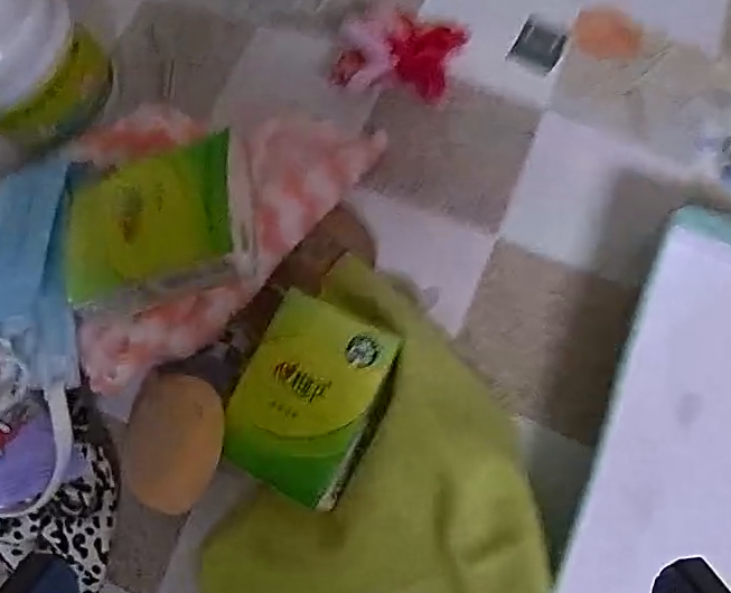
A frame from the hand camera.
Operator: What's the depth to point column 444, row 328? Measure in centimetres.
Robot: The camera is 25.6 centimetres from point column 444, row 328.
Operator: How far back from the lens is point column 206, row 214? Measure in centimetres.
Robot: About 20.5 centimetres from the camera.
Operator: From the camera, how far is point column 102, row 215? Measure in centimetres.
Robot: Approximately 21.9 centimetres.
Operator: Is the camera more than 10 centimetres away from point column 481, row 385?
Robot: yes
